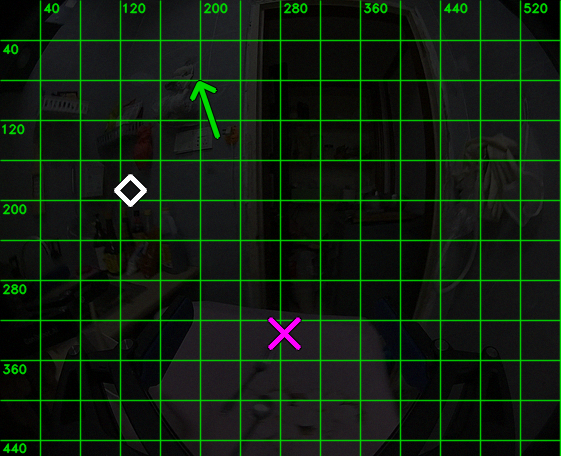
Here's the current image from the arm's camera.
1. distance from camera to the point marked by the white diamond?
~819 mm
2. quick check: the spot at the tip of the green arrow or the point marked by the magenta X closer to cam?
the point marked by the magenta X
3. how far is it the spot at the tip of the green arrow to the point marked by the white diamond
~574 mm
